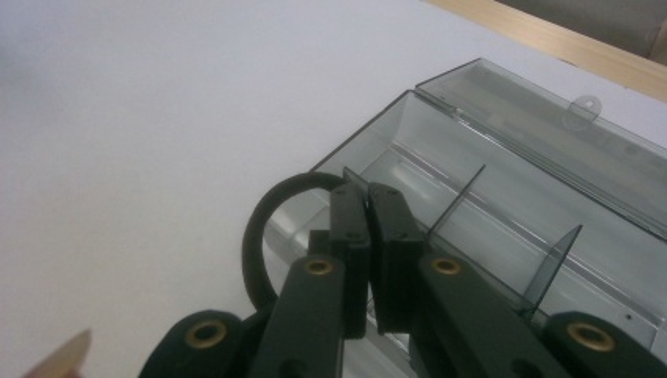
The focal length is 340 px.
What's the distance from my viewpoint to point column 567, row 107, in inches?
10.5 in from the camera.

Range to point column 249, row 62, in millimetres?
285 mm, roughly.

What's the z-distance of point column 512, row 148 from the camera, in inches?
7.4 in, roughly.

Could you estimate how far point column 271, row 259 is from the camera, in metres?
Roughly 0.192 m.

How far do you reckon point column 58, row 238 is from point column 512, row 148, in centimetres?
26.1 cm or so.

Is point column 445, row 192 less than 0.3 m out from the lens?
Yes.

